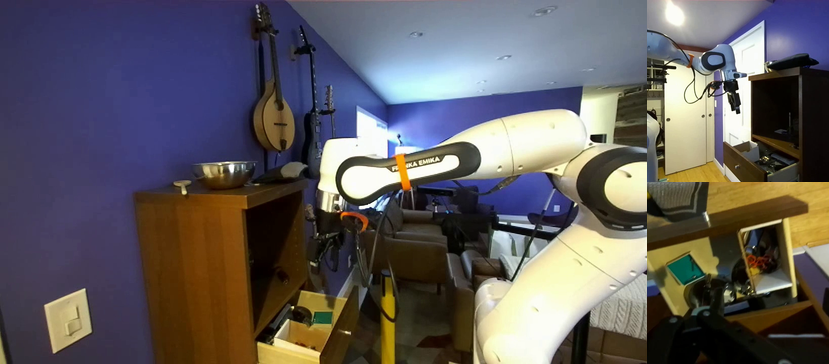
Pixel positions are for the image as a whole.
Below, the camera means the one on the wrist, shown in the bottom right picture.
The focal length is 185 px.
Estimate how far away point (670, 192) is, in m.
1.169
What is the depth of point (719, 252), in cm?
44.4
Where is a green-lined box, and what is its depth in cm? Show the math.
Position in the image: (685, 269)
Endpoints: (677, 259), (693, 281)
Size in the image = sqrt((693 - 677)^2 + (281 - 259)^2) = 27 px
Real size ≈ 6.8 cm
Distance from the camera = focal length * real size / size in the image = 185 * 6.8 / 27 = 46.6 cm
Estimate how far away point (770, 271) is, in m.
0.436
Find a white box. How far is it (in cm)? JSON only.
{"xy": [774, 281], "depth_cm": 40.4}
